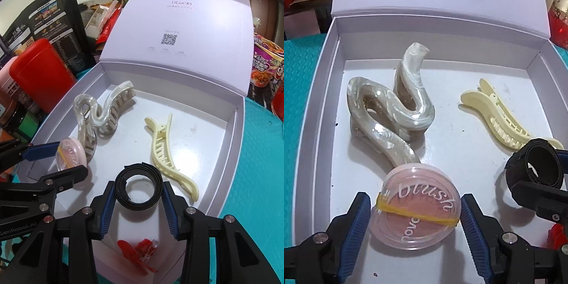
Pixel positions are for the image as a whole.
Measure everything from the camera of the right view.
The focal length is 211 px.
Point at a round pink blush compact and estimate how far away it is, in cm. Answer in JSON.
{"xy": [417, 215], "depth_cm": 11.2}
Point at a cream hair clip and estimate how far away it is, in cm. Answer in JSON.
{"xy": [499, 119], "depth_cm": 17.0}
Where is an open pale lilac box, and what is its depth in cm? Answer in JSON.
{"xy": [318, 102], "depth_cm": 13.0}
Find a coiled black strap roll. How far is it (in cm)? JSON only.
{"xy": [538, 166], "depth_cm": 13.9}
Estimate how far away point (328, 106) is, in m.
0.149
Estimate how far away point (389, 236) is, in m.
0.110
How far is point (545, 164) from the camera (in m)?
0.136
